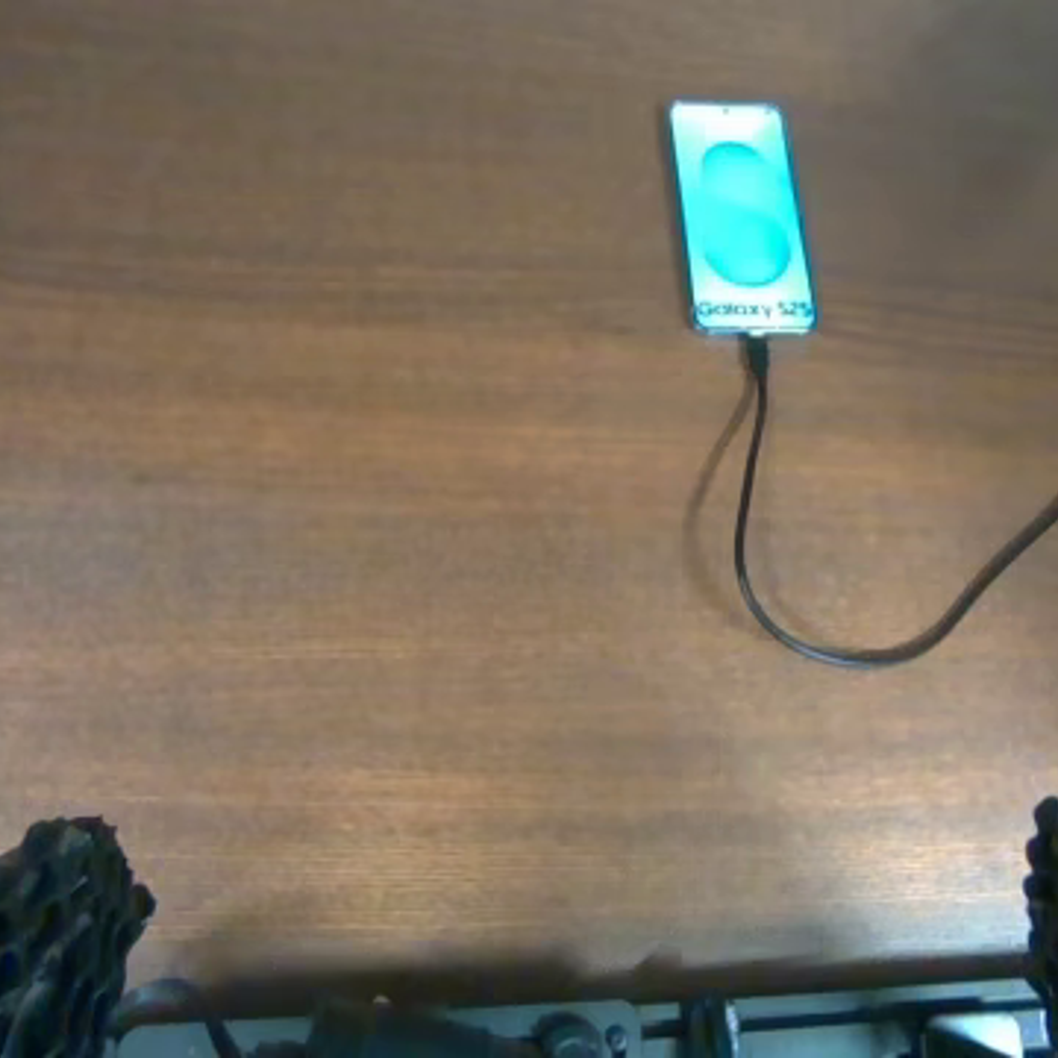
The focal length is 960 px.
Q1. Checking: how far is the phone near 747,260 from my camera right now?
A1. 52.6 centimeters

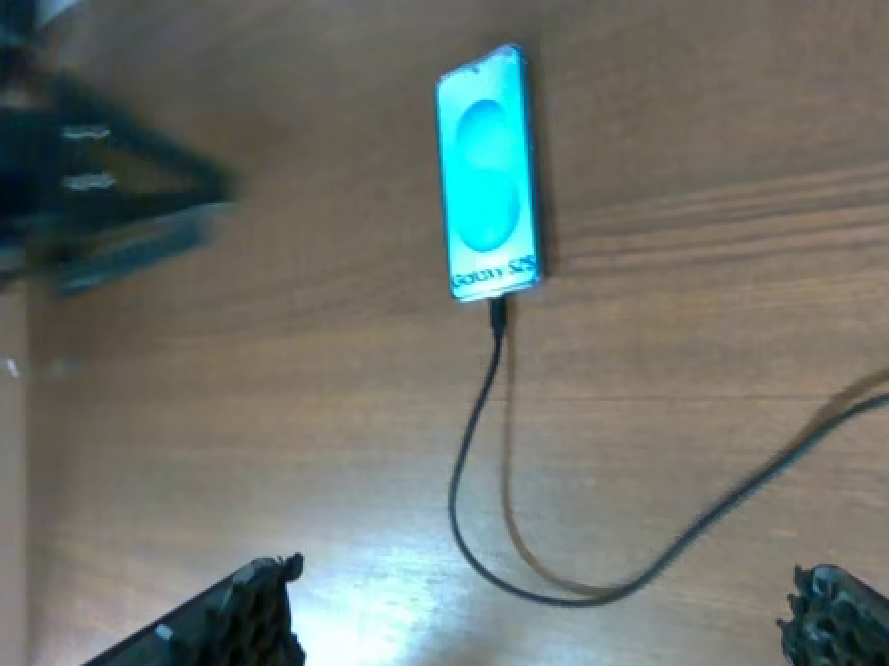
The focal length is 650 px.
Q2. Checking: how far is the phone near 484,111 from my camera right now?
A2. 40.6 centimeters

